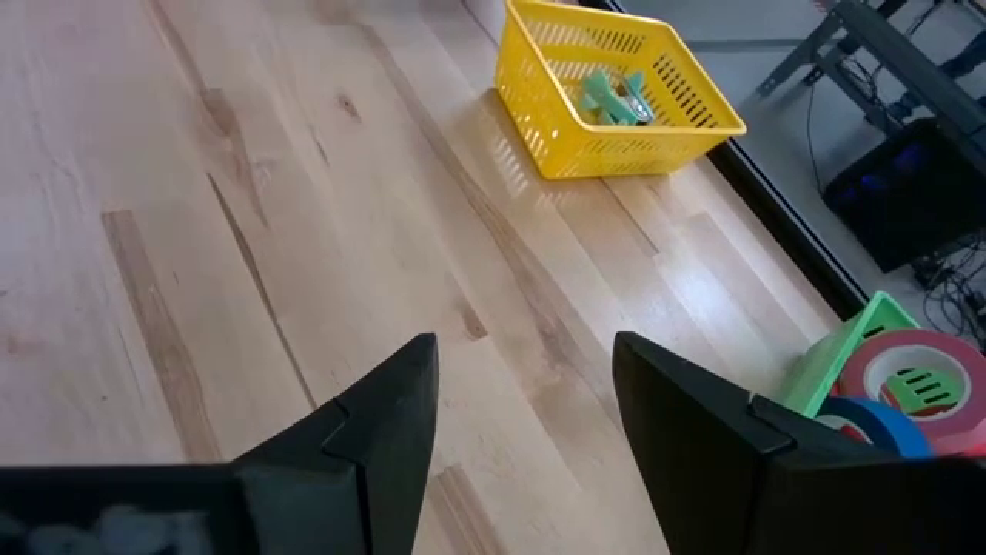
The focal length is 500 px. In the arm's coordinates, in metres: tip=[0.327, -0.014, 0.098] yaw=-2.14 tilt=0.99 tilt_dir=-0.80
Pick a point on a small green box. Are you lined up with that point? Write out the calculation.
Small green box: at (837, 349)
Spot straight below the gripper: (420, 473)
Gap right in the picture ~ 0.214 m
Gap up in the picture ~ 0.070 m
Picture right, in the arm's axes = (cos(yaw), sin(yaw)) = (cos(-2.14), sin(-2.14)) = (-0.539, -0.842)
Picture up, in the arm's axes = (-sin(yaw), cos(yaw)) = (0.842, -0.539)
Move = gap right * picture right + gap up * picture up = 0.214 * (-0.539, -0.842) + 0.070 * (0.842, -0.539) = (-0.056, -0.218) m
Target = tip + move = (0.327, -0.014) + (-0.056, -0.218) = (0.271, -0.232) m
Distance to move = sqrt((-0.056)**2 + (-0.218)**2) = 0.225 m
Lined up (within 0.02 m)? 0.225 >= 0.02, so no
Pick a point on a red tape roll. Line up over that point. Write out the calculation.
Red tape roll: at (902, 349)
Spot straight below the gripper: (420, 473)
Gap right in the picture ~ 0.255 m
Gap up in the picture ~ 0.073 m
Picture right, in the arm's axes = (cos(yaw), sin(yaw)) = (cos(-2.14), sin(-2.14)) = (-0.539, -0.842)
Picture up, in the arm's axes = (-sin(yaw), cos(yaw)) = (0.842, -0.539)
Move = gap right * picture right + gap up * picture up = 0.255 * (-0.539, -0.842) + 0.073 * (0.842, -0.539) = (-0.076, -0.254) m
Target = tip + move = (0.327, -0.014) + (-0.076, -0.254) = (0.251, -0.268) m
Distance to move = sqrt((-0.076)**2 + (-0.254)**2) = 0.265 m
Lined up already (within 0.02 m)? 0.265 >= 0.02, so no
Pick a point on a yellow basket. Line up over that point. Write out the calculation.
Yellow basket: at (566, 40)
Spot straight below the gripper: (420, 473)
Gap right in the picture ~ 0.073 m
Gap up in the picture ~ 0.284 m
Picture right, in the arm's axes = (cos(yaw), sin(yaw)) = (cos(-2.14), sin(-2.14)) = (-0.539, -0.842)
Picture up, in the arm's axes = (-sin(yaw), cos(yaw)) = (0.842, -0.539)
Move = gap right * picture right + gap up * picture up = 0.073 * (-0.539, -0.842) + 0.284 * (0.842, -0.539) = (0.200, -0.215) m
Target = tip + move = (0.327, -0.014) + (0.200, -0.215) = (0.527, -0.229) m
Distance to move = sqrt(0.200**2 + (-0.215)**2) = 0.294 m
Lined up already (within 0.02 m)? 0.294 >= 0.02, so no
